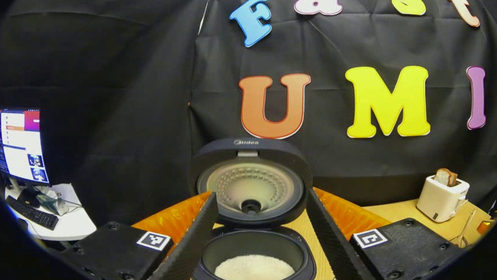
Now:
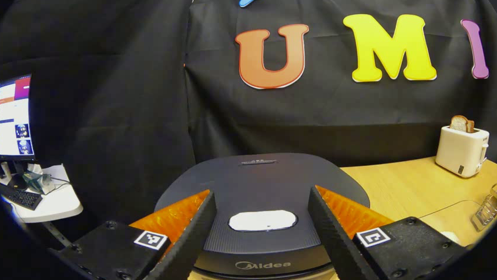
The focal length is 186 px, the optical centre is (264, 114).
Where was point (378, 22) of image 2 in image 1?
[380, 75]
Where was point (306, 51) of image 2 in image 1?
[306, 104]
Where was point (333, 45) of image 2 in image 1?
[332, 99]
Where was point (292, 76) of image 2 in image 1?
[291, 129]
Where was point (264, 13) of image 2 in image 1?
[268, 57]
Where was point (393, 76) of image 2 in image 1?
[386, 132]
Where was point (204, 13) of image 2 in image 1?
[210, 49]
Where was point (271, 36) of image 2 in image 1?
[273, 85]
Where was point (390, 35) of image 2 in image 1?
[390, 90]
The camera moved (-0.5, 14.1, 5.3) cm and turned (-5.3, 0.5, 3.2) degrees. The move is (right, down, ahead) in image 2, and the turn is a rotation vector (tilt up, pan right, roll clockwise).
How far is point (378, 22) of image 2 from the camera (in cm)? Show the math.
In image 1: (380, 75)
Lens distortion: too large to triangulate
Depth ≈ 49.2 cm
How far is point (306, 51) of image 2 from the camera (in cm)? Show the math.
In image 1: (306, 104)
Lens distortion: too large to triangulate
Depth ≈ 62.1 cm
